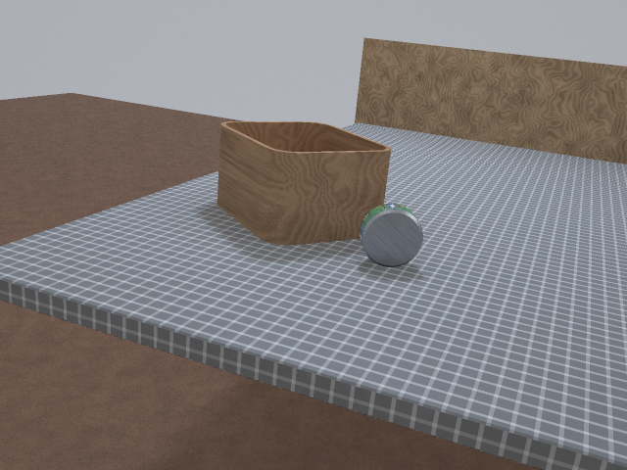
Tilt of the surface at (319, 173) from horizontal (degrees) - 90°
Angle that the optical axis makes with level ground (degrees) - 19°
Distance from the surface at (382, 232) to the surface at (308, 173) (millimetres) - 139 mm
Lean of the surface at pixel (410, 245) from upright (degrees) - 0°
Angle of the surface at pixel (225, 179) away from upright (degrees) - 0°
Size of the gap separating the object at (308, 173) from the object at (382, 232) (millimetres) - 70 mm
